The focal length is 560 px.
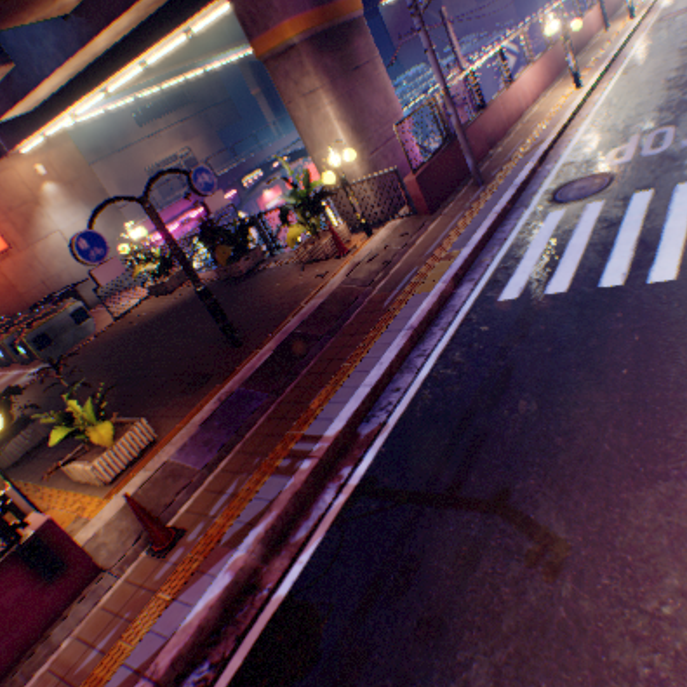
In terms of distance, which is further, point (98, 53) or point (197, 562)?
point (98, 53)

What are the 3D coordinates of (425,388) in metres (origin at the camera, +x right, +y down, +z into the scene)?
(1.14, 0.61, 7.54)

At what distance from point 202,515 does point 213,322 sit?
6.79 m

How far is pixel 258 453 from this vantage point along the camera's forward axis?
778cm

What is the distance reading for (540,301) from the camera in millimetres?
7994

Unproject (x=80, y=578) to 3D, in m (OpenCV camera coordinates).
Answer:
(-3.06, 2.76, 6.93)

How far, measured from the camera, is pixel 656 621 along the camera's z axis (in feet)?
12.4

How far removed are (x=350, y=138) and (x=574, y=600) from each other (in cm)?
1184

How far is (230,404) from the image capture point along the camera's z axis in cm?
903

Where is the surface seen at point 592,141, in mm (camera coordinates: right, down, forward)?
(6083, -4909, 12948)

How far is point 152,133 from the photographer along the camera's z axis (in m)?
56.8

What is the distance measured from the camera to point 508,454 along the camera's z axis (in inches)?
227

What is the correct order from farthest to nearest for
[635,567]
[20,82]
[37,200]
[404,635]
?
[37,200], [20,82], [404,635], [635,567]

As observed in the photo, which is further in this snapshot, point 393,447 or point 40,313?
point 40,313

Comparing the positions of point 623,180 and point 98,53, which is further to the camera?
point 98,53

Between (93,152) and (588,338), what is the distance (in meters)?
55.2

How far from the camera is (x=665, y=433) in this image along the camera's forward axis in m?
5.01

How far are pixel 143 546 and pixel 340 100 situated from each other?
1069 cm

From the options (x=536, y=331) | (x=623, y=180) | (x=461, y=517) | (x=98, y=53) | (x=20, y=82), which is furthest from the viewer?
(x=20, y=82)

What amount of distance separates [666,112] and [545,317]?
27.4 feet

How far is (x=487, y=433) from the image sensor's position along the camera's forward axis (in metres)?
6.19

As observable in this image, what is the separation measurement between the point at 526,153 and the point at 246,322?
827 cm

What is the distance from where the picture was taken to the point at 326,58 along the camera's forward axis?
1305cm
